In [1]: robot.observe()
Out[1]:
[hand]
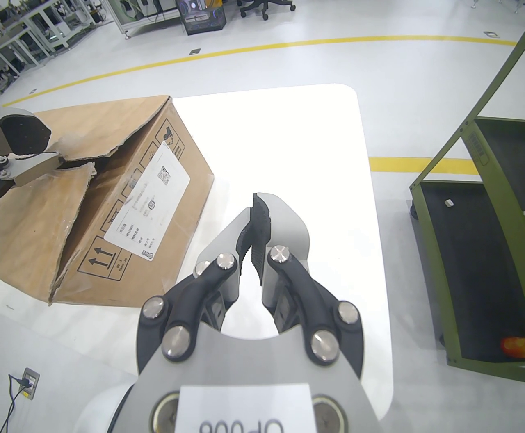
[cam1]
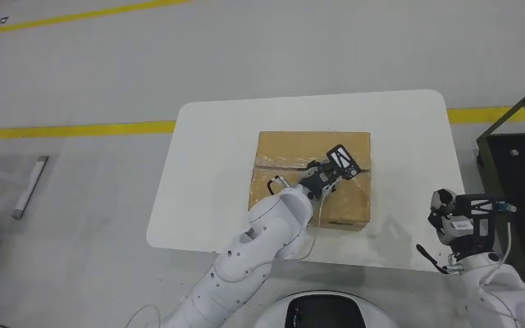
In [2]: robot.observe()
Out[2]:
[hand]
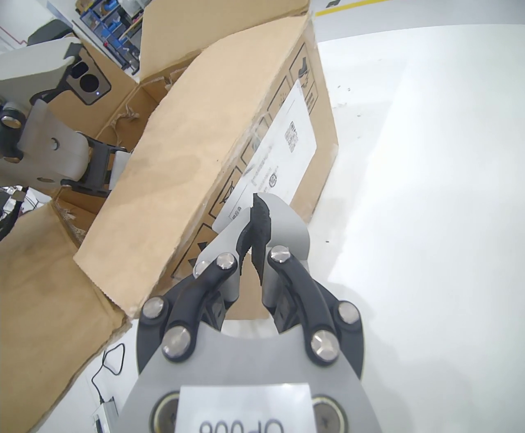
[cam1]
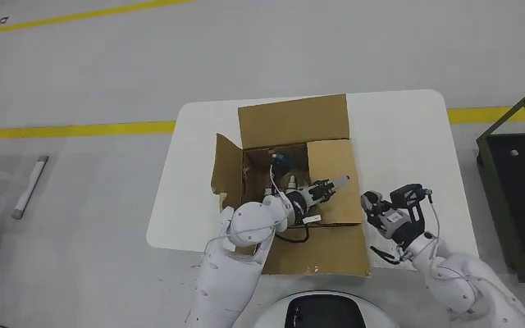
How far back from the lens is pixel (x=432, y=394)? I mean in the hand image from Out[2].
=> It's roughly 0.13 meters from the lens.
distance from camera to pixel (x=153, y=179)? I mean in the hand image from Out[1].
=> Somewhere near 0.23 meters.
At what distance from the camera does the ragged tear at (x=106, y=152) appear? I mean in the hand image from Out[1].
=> Around 0.18 meters.
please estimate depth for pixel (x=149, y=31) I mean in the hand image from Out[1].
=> The depth is 2.57 meters.
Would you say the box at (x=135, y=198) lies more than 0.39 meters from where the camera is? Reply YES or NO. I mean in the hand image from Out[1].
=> NO.
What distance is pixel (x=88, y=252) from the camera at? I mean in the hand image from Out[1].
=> The camera is 0.16 meters from pixel (x=88, y=252).
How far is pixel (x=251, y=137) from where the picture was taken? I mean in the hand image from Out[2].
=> Roughly 0.13 meters from the viewpoint.
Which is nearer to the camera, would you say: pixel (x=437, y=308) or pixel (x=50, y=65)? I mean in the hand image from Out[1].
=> Pixel (x=437, y=308) is closer to the camera.
